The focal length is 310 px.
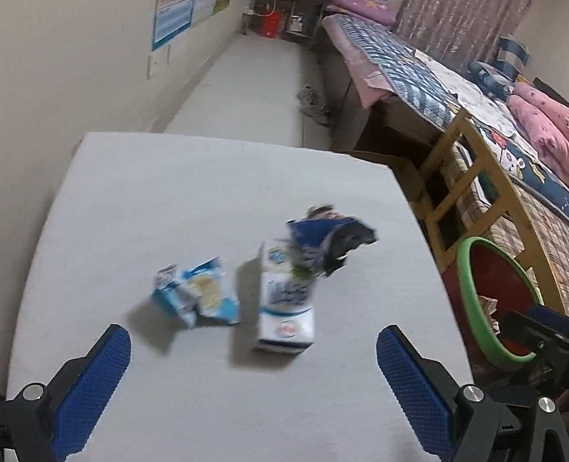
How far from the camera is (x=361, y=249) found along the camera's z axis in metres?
0.41

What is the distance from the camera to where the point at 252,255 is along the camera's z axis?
35.0cm

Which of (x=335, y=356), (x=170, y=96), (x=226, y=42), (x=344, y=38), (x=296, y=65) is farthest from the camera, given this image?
(x=296, y=65)

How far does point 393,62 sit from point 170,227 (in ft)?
3.75

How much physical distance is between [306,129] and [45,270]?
1351mm

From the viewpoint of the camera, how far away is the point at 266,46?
2.24 metres

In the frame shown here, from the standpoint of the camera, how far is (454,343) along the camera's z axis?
0.36 m

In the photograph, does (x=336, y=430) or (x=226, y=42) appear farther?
(x=226, y=42)

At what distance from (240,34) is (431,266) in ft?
8.73

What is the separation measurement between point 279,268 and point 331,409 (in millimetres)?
153

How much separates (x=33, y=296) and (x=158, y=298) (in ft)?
0.49

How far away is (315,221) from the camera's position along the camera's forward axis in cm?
31.3

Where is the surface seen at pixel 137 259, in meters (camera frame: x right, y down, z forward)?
(-0.158, 0.030, 0.302)

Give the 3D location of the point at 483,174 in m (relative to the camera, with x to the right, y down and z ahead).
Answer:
(0.615, -0.178, 0.791)

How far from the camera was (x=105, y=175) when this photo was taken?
357 millimetres

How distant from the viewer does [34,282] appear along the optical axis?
24.2 cm

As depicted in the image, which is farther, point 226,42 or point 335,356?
point 226,42

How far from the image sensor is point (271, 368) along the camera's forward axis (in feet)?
0.90

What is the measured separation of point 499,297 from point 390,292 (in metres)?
0.35

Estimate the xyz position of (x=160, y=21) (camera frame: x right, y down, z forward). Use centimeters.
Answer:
(-37.4, -67.9, 75.2)

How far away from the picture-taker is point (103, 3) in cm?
43.3

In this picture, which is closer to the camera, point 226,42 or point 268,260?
point 268,260

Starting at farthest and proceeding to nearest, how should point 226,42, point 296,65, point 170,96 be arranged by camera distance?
point 296,65
point 226,42
point 170,96
